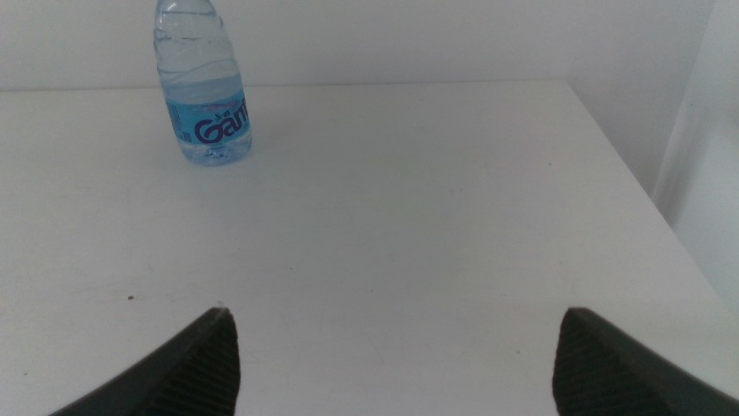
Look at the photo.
> Is the bottle at pixel (196,62) at a distance of less than 0.1m from the tips of the gripper fingers? (Y/N)
N
